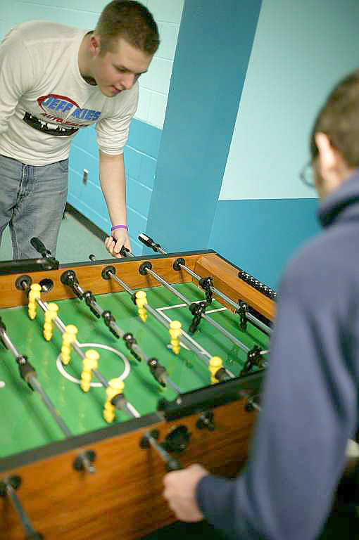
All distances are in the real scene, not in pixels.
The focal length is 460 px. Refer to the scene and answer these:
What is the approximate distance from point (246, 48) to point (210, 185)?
0.79 metres

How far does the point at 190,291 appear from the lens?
186 cm

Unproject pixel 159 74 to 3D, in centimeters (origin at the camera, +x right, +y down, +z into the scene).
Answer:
(-15, -146, 344)

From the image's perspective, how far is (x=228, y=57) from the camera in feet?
8.61

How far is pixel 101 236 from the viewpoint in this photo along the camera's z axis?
4355mm

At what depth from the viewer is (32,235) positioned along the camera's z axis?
7.16ft

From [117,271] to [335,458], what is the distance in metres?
1.15

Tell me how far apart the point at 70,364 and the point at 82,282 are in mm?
390

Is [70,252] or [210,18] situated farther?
[70,252]

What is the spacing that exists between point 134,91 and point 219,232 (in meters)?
1.19

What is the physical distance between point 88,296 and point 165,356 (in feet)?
1.05

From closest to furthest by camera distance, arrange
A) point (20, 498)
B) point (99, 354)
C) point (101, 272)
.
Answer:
point (20, 498), point (99, 354), point (101, 272)

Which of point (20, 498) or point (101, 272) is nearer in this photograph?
point (20, 498)

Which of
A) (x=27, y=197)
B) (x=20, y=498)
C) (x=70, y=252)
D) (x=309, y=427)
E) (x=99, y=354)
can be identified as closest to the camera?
(x=309, y=427)

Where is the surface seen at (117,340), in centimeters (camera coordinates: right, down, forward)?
(-20, 22, 146)

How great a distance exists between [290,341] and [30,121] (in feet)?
5.36

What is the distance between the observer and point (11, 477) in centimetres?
81

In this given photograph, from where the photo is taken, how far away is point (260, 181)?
3049 millimetres

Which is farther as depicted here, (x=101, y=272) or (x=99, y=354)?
(x=101, y=272)

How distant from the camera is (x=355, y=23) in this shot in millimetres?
3057

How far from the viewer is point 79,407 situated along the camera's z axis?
116 cm

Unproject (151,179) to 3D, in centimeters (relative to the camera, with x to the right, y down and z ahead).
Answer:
(-22, -70, 358)

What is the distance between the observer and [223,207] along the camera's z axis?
9.55ft
